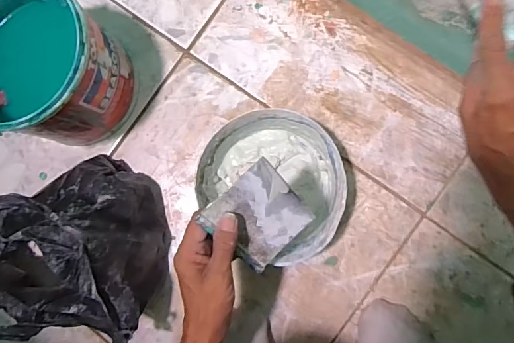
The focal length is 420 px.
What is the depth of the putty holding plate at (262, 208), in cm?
43.8
